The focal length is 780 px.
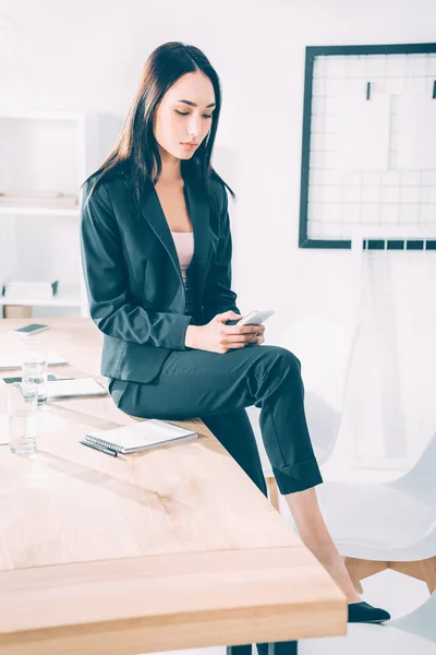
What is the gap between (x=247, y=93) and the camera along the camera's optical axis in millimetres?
3750

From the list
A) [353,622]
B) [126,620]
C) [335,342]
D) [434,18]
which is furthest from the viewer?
[434,18]

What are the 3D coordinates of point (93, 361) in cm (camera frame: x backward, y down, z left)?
(-237, 10, 38)

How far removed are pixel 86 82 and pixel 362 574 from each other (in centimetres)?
256

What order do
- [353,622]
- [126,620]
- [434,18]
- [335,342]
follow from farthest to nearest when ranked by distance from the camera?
[434,18]
[335,342]
[353,622]
[126,620]

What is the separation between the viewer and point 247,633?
0.97 m

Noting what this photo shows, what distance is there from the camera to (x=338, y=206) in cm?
378

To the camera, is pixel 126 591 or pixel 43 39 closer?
pixel 126 591

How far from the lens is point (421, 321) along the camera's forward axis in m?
3.82

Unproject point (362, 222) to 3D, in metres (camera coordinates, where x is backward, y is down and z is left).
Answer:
(-3.78, -0.51, -0.70)

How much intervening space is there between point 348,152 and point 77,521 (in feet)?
9.50

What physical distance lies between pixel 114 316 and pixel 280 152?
2.14 m

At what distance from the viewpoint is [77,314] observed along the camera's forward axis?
13.0ft

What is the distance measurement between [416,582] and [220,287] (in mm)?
1227

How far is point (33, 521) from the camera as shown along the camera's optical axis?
3.94 ft

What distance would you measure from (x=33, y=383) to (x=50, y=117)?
2171 millimetres

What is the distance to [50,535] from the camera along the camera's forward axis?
3.76ft

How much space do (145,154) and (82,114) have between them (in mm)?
1641

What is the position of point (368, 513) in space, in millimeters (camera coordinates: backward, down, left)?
(-2082, 494, -401)

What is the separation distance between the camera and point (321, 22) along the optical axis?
3686mm

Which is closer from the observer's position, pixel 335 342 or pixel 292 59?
pixel 335 342

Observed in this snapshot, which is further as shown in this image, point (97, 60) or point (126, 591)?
point (97, 60)

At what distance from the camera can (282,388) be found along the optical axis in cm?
169
